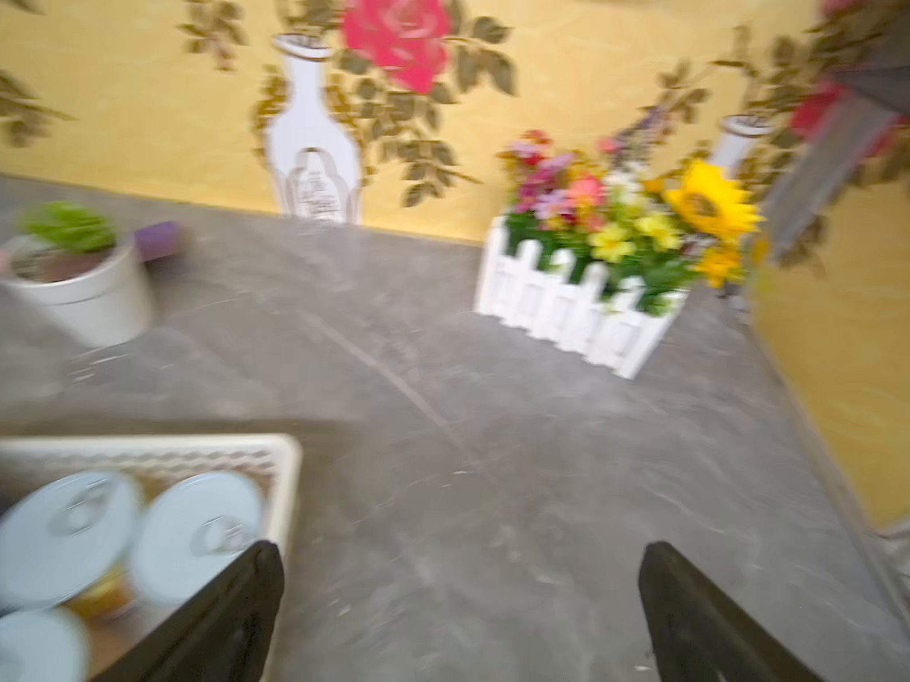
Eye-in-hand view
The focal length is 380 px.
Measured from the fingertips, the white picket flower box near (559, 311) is 38 cm away.
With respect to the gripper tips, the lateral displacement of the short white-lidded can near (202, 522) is 16 cm to the left.
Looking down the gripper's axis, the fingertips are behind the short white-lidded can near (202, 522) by 11 cm.
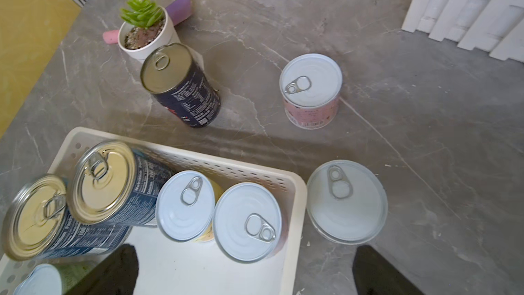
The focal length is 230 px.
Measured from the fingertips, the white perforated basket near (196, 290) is 25 cm away.
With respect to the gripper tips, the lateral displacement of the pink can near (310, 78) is 9 cm to the right.
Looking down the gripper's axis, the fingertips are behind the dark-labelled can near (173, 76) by 23 cm.
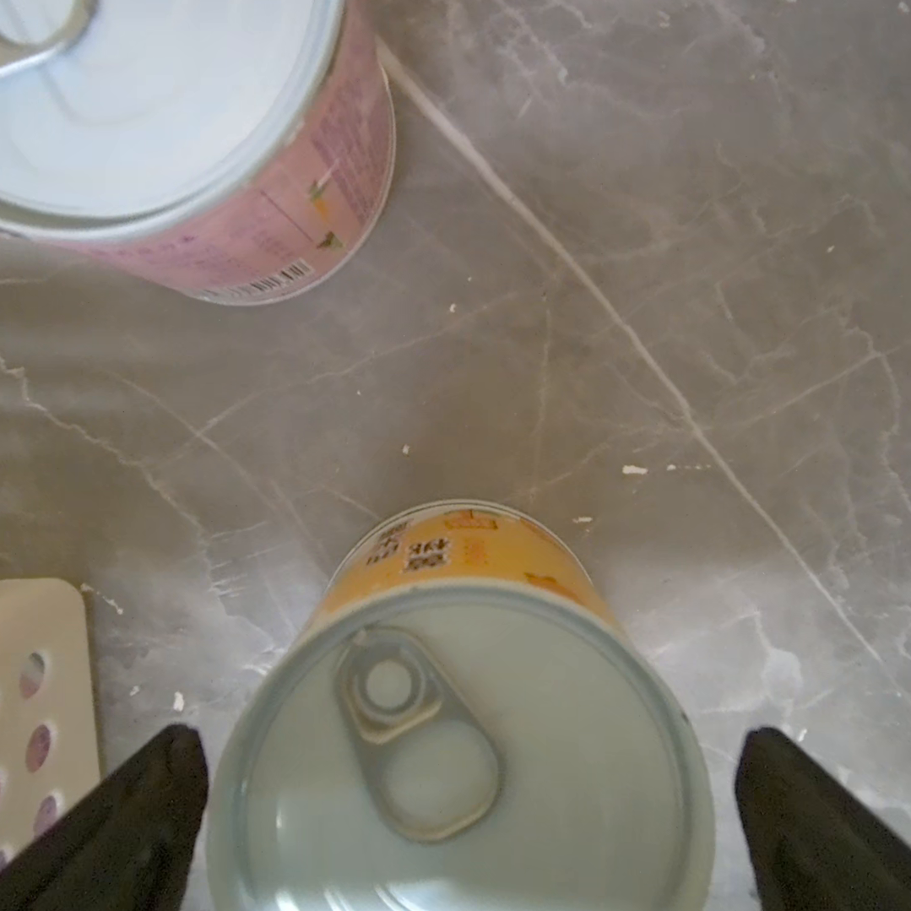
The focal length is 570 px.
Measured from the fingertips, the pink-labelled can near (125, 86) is 11 cm away.
